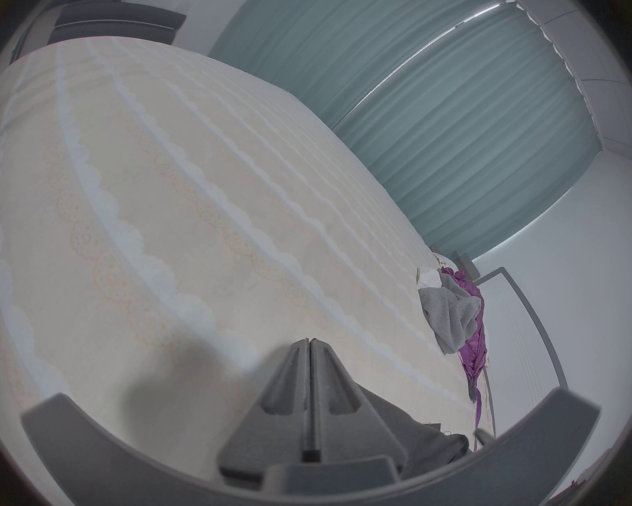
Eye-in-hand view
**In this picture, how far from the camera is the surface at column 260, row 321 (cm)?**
10.3 cm

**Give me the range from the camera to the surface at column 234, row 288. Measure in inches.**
4.0 in

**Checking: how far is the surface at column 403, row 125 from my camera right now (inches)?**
42.8 in

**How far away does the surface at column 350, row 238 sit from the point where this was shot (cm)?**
25.7 cm

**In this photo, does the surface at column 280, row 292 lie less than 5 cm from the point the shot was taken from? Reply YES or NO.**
NO

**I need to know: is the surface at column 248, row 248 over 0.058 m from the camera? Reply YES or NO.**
YES

